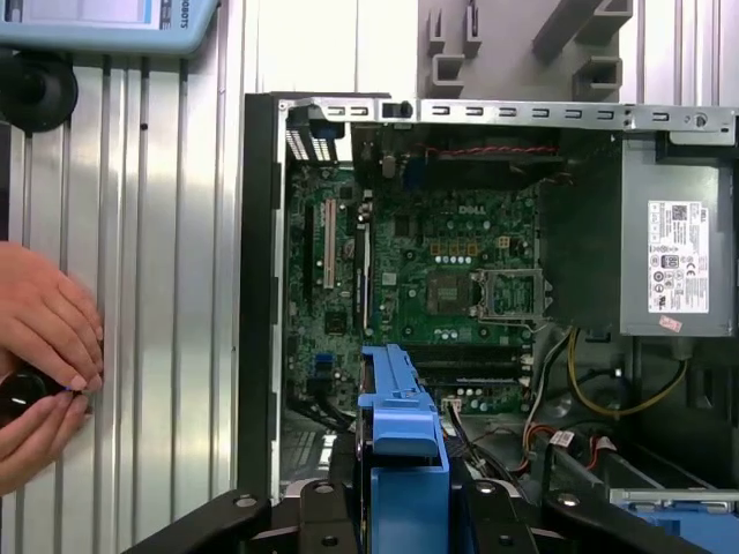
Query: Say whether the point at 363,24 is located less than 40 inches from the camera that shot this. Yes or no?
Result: yes
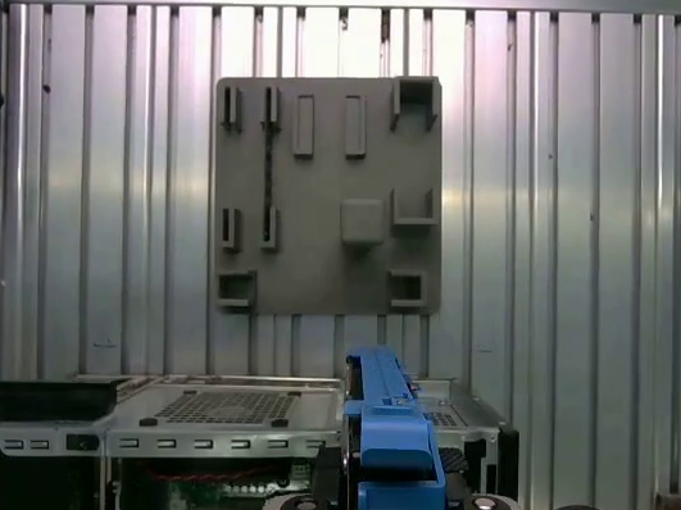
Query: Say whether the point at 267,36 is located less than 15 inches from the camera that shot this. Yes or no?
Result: no
